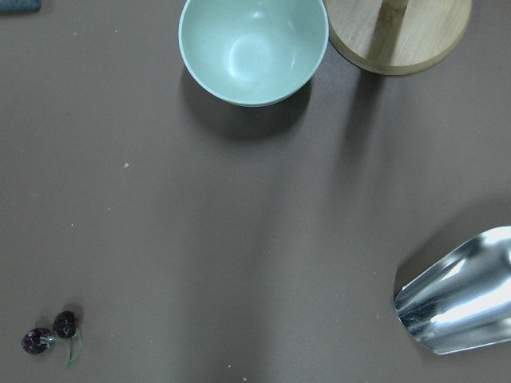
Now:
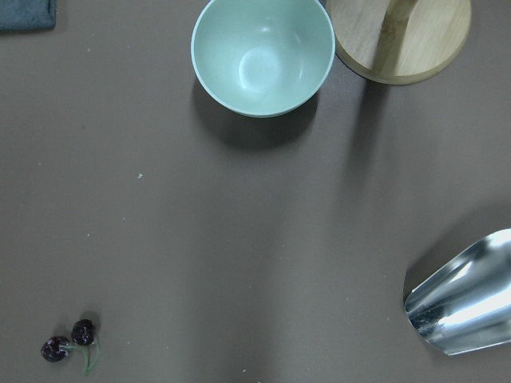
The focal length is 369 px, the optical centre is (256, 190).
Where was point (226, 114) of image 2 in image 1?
[214, 103]
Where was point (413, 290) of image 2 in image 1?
[403, 288]
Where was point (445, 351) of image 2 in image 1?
[434, 350]
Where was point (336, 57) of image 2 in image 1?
[330, 46]
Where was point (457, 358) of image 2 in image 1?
[446, 358]
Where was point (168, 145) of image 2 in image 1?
[155, 134]
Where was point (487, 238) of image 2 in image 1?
[482, 235]
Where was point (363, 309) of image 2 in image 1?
[353, 306]
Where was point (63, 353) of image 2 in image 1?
[44, 345]
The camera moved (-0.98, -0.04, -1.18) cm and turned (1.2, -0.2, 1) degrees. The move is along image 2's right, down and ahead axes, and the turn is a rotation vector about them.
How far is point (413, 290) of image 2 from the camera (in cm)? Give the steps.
In image 1: (403, 288)
Lens distortion: small
With the camera's turn undone = (403, 288) rotated by (-1.2, 0.2, -1) degrees = (407, 294)
Disparity in x = 407 - 413 = -6 px, too small to triangulate
Depth by eye ≈ 36.3 cm
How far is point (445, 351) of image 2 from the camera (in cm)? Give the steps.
In image 1: (434, 350)
Lens distortion: small
With the camera's turn undone = (434, 350) rotated by (-1.2, 0.2, -1) degrees = (440, 356)
Disparity in x = 440 - 445 = -5 px, too small to triangulate
Depth by eye ≈ 35.5 cm
